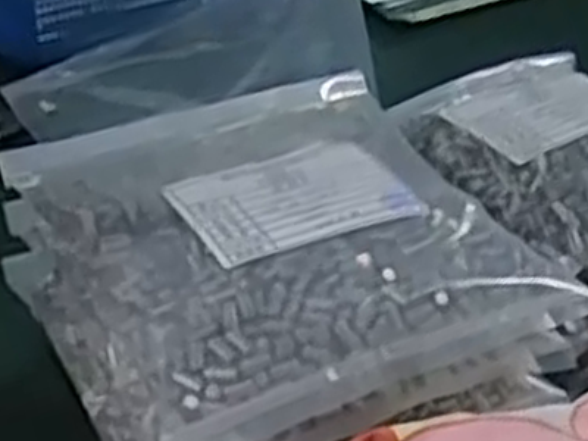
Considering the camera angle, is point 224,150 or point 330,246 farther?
point 224,150

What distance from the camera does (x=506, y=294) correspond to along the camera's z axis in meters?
0.485

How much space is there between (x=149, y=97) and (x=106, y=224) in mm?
116

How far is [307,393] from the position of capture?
1.481ft

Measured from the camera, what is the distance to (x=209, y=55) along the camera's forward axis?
2.020 feet

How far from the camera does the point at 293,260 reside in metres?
0.481

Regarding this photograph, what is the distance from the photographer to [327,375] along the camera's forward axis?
454mm

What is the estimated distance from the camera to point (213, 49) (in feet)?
2.020

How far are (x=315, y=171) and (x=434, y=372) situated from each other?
110 millimetres

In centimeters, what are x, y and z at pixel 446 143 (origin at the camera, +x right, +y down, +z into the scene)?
(7.9, -4.0, 59.4)

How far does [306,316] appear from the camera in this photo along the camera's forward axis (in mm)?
456

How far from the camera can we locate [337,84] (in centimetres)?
63.3

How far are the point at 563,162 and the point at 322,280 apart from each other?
15.5 centimetres

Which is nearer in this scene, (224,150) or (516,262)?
(516,262)

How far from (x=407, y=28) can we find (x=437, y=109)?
0.367 m

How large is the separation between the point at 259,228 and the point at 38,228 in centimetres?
11.9

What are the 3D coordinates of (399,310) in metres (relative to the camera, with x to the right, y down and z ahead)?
(0.042, 0.037, 0.466)

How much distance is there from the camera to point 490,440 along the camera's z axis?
1.588 feet

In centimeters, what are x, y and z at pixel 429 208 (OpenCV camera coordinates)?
(6.2, -0.6, 52.3)

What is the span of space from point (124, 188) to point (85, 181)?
0.070 feet
